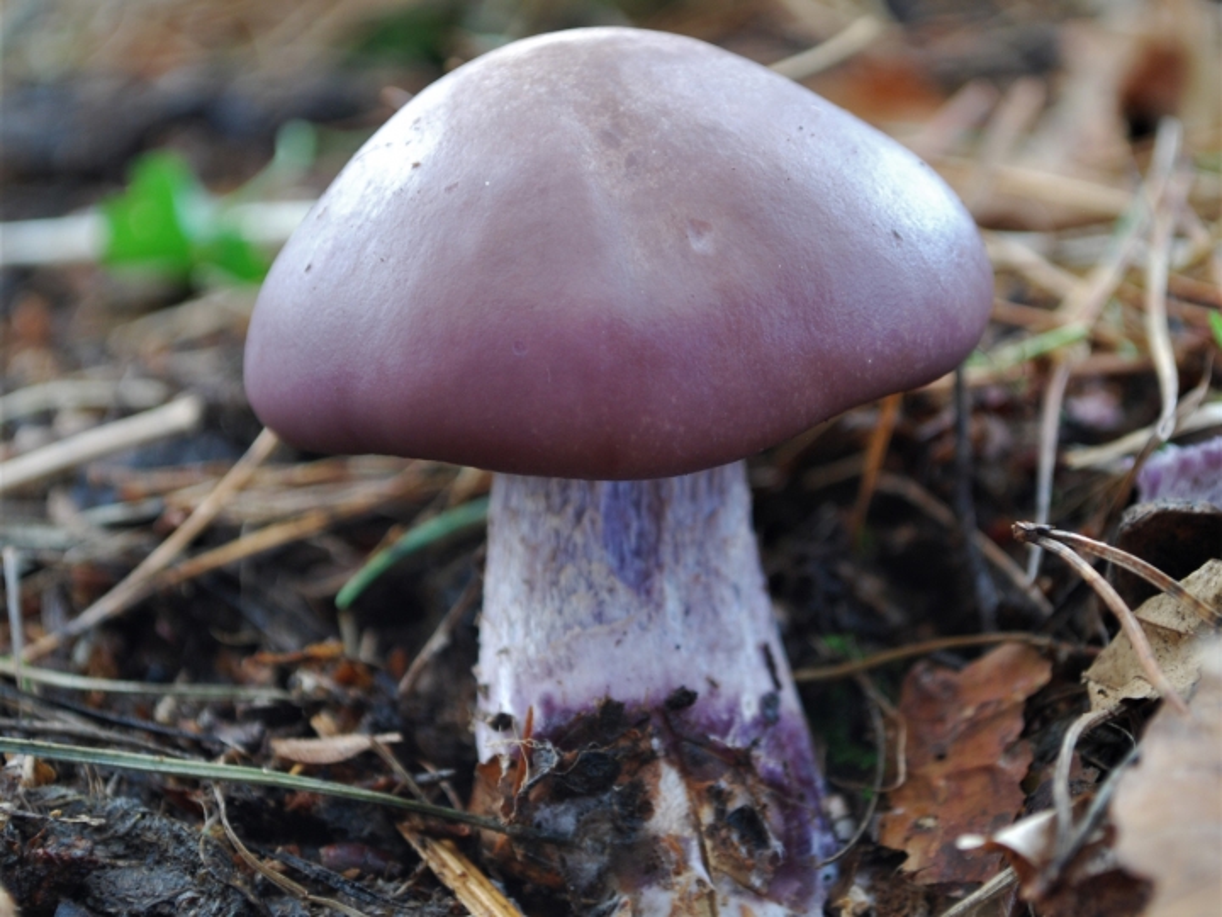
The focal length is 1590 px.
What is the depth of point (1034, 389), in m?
0.216
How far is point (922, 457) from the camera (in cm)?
20.9
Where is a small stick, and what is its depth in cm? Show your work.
Position in the image: (927, 651)
Edges: (795, 671), (1087, 647)
Apparent size = √((1087 − 795)² + (671 − 647)²) = 293 px
Actual size ≈ 3.4 cm
Depth = focal length × actual size / apparent size = 1590 × 3.4 / 293 = 18.5 cm
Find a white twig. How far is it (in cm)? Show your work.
Position in the image: (832, 50)
Edges: (773, 72), (885, 24)
Apparent size = √((885 − 773)² + (72 − 24)²) = 122 px
Actual size ≈ 2.3 cm
Depth = focal length × actual size / apparent size = 1590 × 2.3 / 122 = 30.0 cm
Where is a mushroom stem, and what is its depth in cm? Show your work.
Position in the image: (644, 698)
Edges: (576, 481), (711, 912)
Apparent size = √((711 − 576)² + (912 − 481)²) = 452 px
Actual size ≈ 4.9 cm
Depth = focal length × actual size / apparent size = 1590 × 4.9 / 452 = 17.2 cm
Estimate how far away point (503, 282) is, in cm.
14.6
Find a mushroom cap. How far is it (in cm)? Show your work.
Position in the image: (613, 269)
Edges: (257, 309), (975, 228)
Apparent size = √((975 − 257)² + (309 − 228)²) = 723 px
Actual size ≈ 6.8 cm
Depth = focal length × actual size / apparent size = 1590 × 6.8 / 723 = 15.0 cm
